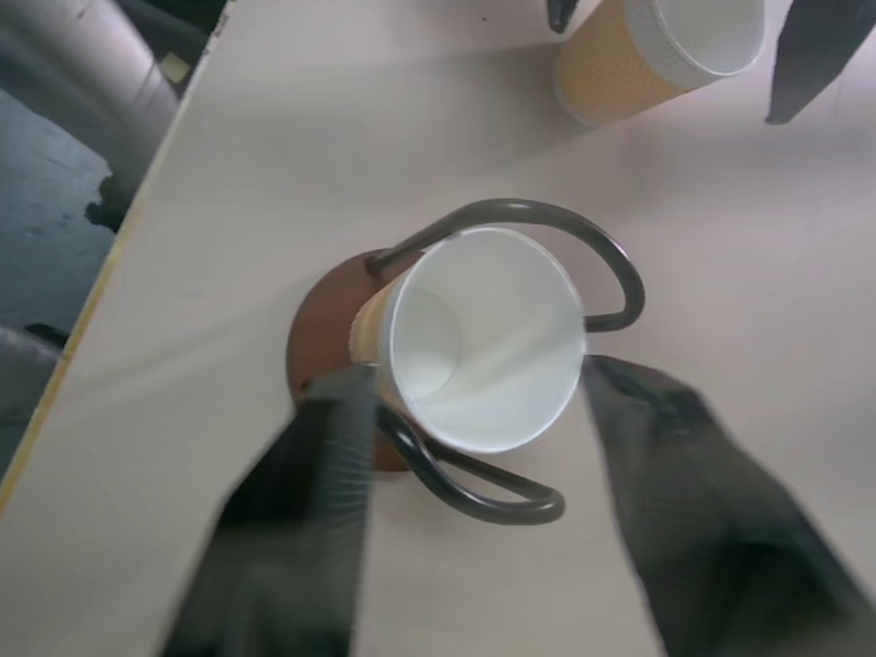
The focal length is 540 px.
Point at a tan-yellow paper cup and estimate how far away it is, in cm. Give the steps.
Position in the image: (639, 54)
Edge pixels: (557, 62), (753, 62)
Size in pixels = 753 - 557 = 196 px
Real size ≈ 9.6 cm
Depth = focal length * real size / size in pixels = 540 * 9.6 / 196 = 26.4 cm
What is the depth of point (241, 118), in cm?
25.4
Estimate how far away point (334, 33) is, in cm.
27.5
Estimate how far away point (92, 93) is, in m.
0.389
